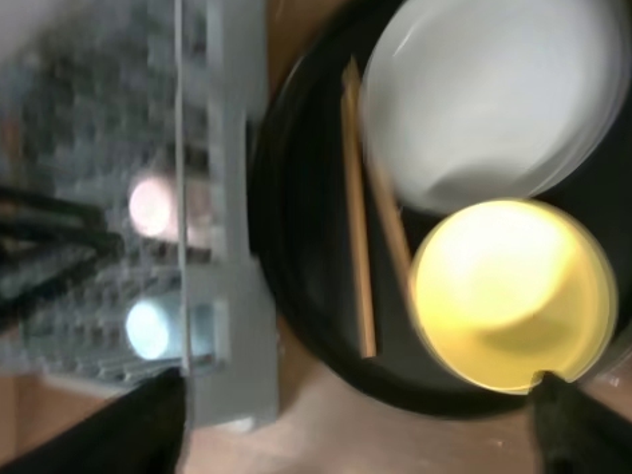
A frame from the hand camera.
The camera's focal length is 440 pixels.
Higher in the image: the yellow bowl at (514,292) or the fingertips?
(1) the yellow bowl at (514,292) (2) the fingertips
1
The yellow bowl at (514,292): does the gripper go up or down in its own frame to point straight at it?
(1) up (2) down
2
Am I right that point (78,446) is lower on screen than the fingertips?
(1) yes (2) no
1
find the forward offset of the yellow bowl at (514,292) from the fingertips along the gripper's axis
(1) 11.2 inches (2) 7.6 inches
2
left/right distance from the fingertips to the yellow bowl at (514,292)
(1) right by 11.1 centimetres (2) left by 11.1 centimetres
1
